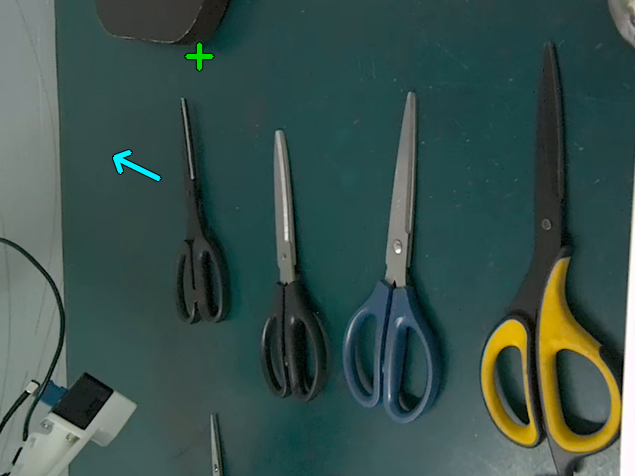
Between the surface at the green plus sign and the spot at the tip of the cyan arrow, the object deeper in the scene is the spot at the tip of the cyan arrow.
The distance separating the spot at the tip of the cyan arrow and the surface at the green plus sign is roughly seventeen centimetres.
